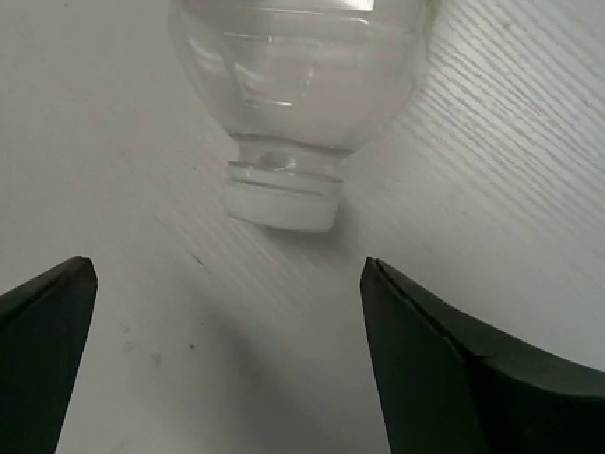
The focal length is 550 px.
How far away from the viewer does the point at (141, 354) sit, in m? Roughly is fine.
0.26m, roughly.
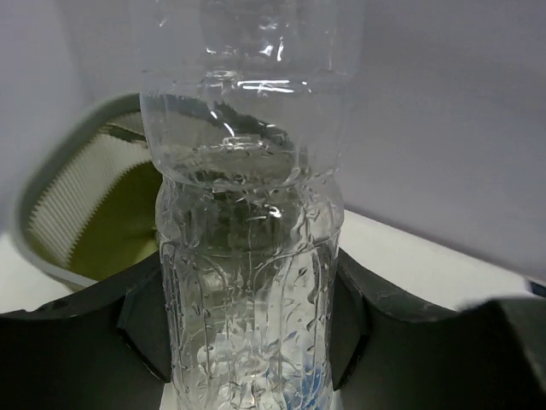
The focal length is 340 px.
How far away from the viewer does the point at (157, 334) sit, in m? Roughly is fine.
0.10m, roughly.
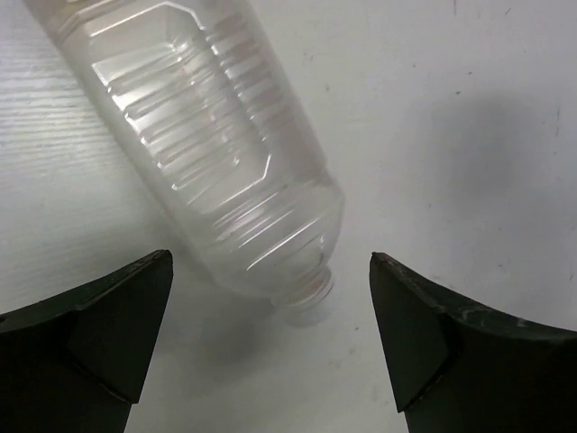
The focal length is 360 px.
How far away from the viewer does the point at (407, 373) sit, in m? Roughly is fine.
0.10m, roughly.
